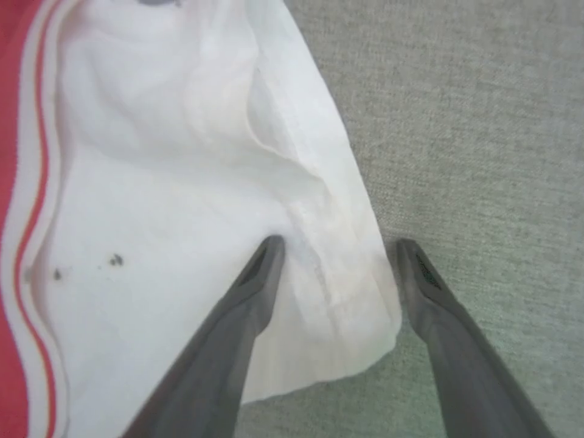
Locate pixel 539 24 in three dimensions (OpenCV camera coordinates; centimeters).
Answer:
(7.4, -5.9, 7.9)

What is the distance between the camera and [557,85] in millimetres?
80

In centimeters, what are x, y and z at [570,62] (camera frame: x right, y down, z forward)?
(8.4, -4.7, 7.8)

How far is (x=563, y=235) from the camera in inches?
3.20

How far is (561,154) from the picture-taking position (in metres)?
0.081

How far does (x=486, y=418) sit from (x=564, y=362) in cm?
5.9

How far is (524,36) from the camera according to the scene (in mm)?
81

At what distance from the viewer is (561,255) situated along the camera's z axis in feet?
0.267

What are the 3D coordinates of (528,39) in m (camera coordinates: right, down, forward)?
(0.071, -0.055, 0.081)

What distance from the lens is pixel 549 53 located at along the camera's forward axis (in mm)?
80

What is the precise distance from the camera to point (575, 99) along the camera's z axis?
7.9cm

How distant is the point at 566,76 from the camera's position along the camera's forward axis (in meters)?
0.079

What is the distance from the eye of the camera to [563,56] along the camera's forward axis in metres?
0.079
